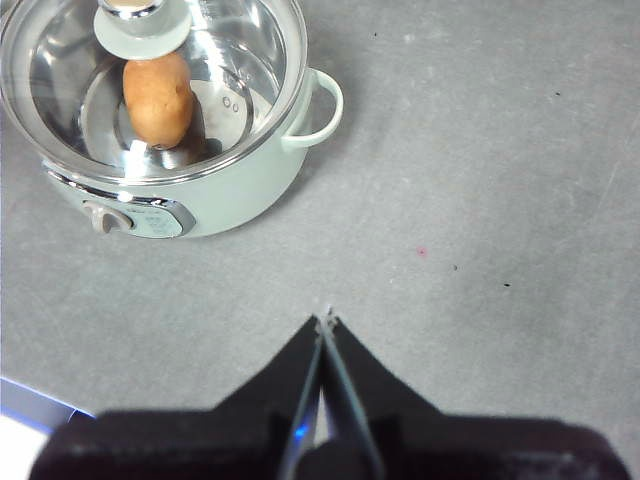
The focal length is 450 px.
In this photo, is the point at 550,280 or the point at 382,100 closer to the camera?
the point at 550,280

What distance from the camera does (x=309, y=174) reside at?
48.6 cm

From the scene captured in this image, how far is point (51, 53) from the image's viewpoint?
14.43 inches

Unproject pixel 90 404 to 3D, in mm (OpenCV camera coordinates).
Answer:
(-212, 148, 404)

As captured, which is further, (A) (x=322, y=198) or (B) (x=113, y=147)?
(A) (x=322, y=198)

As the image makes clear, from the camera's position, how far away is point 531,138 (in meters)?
0.512

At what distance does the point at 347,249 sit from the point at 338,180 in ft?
0.257

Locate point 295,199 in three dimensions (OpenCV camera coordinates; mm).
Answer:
(-34, -41, 476)

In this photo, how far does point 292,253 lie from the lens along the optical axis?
18.03 inches

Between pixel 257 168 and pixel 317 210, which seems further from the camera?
pixel 317 210

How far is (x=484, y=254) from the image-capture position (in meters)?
0.466

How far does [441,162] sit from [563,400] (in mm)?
265

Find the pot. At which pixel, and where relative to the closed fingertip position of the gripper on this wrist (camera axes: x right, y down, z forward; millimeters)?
[236,190], offset (-75, -66, 236)

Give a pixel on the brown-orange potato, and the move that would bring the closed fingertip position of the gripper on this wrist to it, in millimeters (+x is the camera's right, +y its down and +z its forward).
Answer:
(158, 97), offset (-143, -145, 248)

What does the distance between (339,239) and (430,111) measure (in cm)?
18.8

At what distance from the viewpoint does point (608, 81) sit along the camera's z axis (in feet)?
1.774

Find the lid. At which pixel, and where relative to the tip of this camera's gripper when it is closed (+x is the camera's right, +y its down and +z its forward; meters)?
(236, 45), offset (-0.090, -0.217, 0.315)

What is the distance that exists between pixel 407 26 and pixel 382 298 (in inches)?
13.35

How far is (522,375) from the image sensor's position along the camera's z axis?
16.95 inches

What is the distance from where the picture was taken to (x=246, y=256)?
1.490 ft
